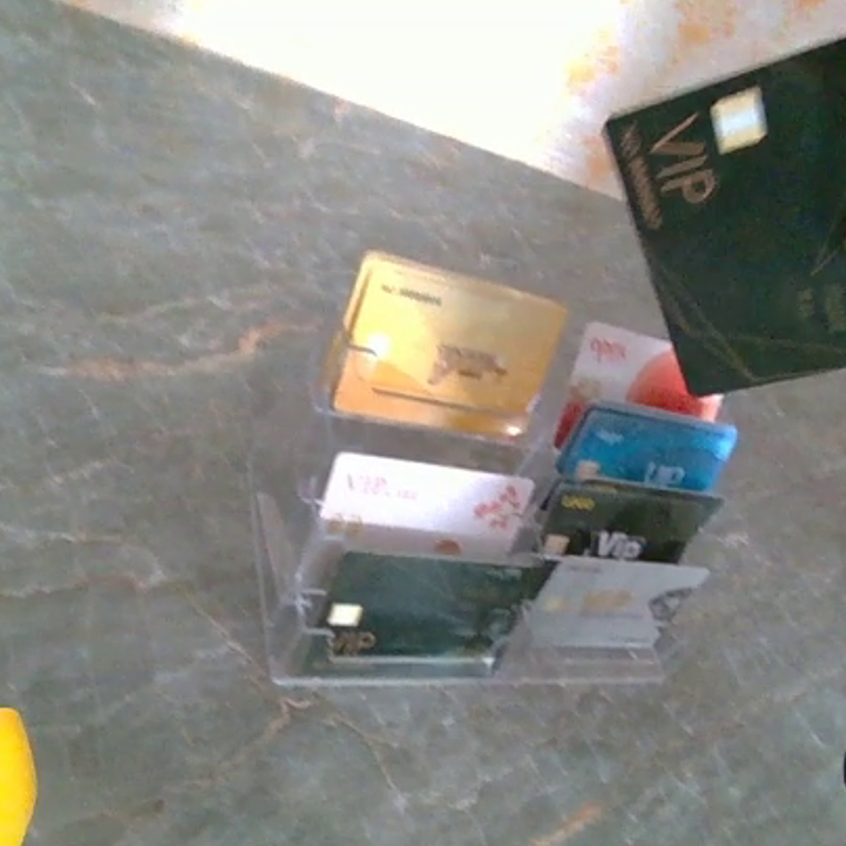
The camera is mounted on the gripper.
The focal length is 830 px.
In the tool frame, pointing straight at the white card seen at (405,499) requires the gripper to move down.
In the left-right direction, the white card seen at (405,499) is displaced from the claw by 12 millimeters left.
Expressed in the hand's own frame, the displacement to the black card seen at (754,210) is 70 millimeters right, 39 millimeters up and 117 millimeters forward.
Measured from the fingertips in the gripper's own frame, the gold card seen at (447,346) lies 4 millimeters right, 31 millimeters down and 226 millimeters forward.
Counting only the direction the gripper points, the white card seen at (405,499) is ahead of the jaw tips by 195 millimeters.
